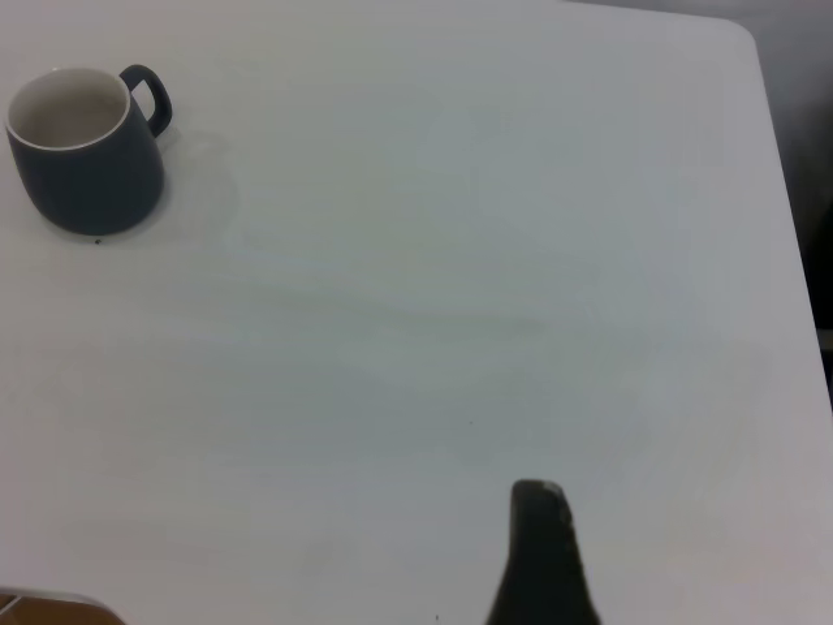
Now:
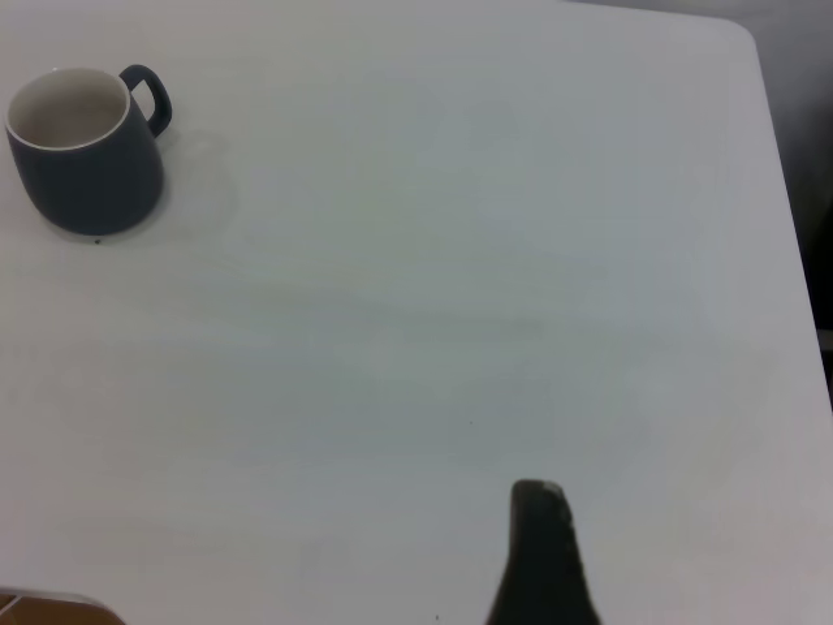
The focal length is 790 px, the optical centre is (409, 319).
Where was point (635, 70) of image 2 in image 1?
[635, 70]
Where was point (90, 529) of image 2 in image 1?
[91, 529]
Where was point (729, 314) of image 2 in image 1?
[729, 314]
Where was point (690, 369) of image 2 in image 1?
[689, 369]
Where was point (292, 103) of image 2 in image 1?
[292, 103]
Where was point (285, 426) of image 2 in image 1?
[285, 426]
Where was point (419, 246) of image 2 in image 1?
[419, 246]
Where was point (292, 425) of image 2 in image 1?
[292, 425]
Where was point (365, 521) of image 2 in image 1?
[364, 521]
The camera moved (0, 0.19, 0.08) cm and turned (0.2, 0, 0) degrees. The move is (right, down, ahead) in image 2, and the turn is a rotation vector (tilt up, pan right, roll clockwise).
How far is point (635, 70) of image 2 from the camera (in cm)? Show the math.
Same point in image 1: (635, 70)
Lens distortion: small
Corrected for the turn = (635, 70) rotated by (-0.2, 0, 0) degrees = (635, 73)
Shift in y = 73 - 70 = 3 px, too small to triangulate
Estimated depth ≈ 69.7 cm
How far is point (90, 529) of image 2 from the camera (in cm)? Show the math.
Same point in image 1: (91, 529)
Lens distortion: small
Corrected for the turn = (91, 529) rotated by (-0.2, 0, 0) degrees = (91, 532)
Shift in y = 532 - 529 = 3 px, too small to triangulate
Estimated depth ≈ 47.6 cm
